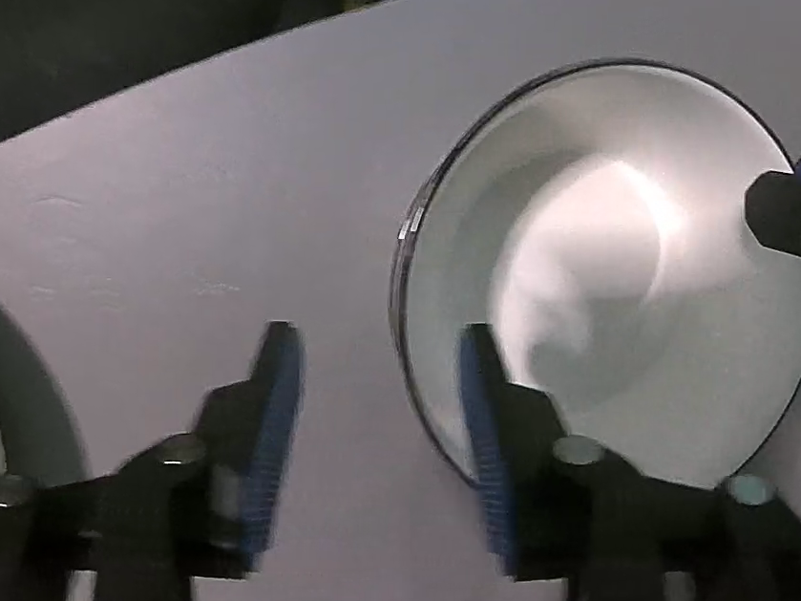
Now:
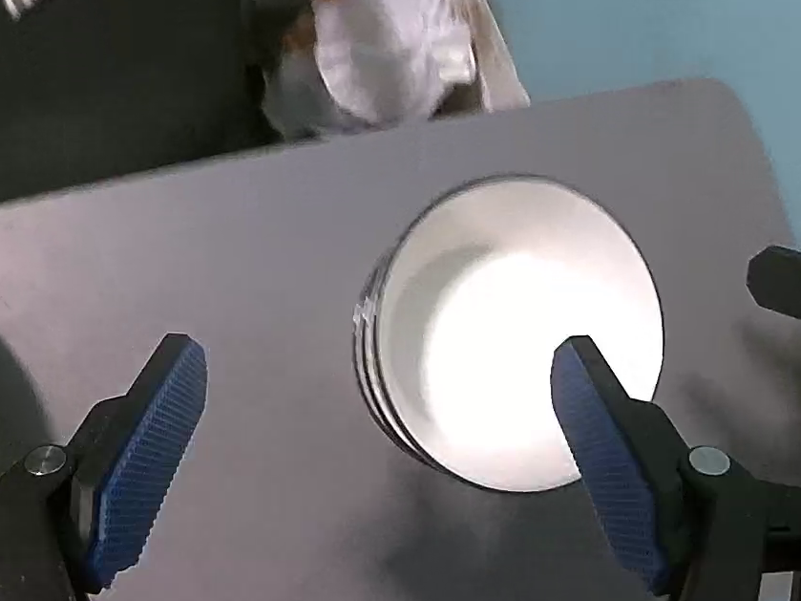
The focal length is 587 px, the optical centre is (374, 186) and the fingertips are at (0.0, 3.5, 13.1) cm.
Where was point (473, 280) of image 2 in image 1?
[558, 188]
